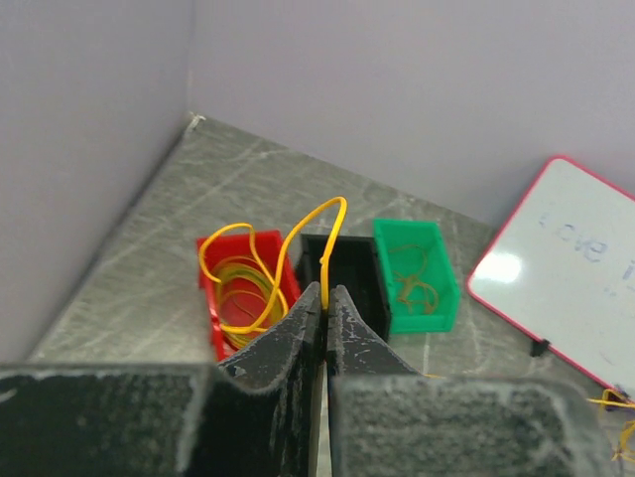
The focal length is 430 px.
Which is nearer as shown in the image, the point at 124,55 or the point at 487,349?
the point at 124,55

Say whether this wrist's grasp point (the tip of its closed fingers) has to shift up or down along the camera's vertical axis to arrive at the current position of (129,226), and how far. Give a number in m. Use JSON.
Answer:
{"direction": "up", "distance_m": 0.037}

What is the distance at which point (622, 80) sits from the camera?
61.5 cm

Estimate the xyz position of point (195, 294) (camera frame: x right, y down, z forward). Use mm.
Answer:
(-176, 82, 637)

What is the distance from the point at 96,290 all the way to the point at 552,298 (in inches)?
28.32

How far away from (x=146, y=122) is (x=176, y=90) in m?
0.104

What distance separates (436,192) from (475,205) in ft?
0.286

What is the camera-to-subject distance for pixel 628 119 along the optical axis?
655 millimetres

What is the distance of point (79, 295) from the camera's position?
1.960 feet

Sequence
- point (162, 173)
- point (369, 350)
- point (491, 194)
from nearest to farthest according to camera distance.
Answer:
point (369, 350), point (162, 173), point (491, 194)

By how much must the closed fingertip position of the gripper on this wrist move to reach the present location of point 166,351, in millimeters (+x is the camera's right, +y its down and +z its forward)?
(-205, 132, 433)

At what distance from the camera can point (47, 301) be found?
0.560 metres

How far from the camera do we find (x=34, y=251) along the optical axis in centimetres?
49.9

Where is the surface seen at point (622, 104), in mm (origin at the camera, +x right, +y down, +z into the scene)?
(483, -211, 641)

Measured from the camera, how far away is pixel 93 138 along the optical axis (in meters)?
0.541

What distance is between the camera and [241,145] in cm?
83.1

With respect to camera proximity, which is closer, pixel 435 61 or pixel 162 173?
pixel 435 61

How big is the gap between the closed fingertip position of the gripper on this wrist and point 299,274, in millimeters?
508

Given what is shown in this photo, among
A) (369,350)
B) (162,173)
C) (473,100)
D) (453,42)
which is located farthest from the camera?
(162,173)

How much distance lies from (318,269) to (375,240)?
10.2 cm

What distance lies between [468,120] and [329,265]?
0.348 m

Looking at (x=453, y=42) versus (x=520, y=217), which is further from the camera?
(x=520, y=217)

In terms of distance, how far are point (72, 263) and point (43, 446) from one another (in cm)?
64.3

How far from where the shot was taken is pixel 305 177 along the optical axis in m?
0.826

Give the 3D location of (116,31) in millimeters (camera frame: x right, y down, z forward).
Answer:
(-229, -236, 504)

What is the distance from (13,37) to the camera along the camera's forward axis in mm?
364

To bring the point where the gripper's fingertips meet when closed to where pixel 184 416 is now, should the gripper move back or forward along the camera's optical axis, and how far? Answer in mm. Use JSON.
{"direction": "back", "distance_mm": 117}
